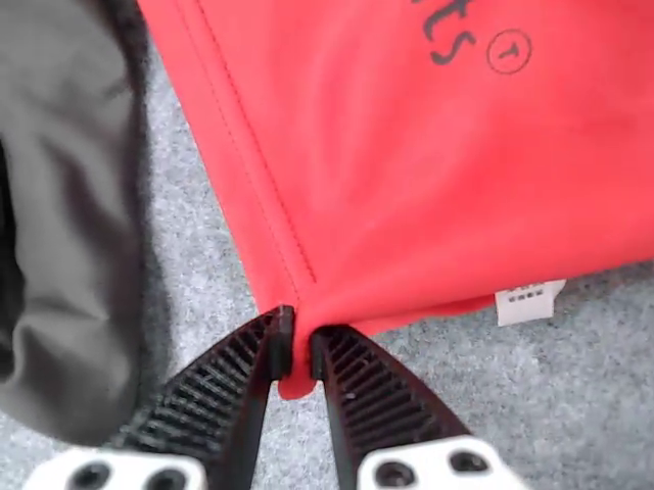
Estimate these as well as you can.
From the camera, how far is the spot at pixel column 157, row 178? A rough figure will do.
Depth: 16 cm.
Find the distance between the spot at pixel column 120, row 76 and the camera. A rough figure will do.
About 15 cm.
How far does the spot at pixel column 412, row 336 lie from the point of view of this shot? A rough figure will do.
Maybe 15 cm.
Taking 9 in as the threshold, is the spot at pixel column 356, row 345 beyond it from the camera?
no
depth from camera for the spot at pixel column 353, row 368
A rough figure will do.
The depth is 10 cm.
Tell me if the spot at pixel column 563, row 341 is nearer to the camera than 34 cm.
yes
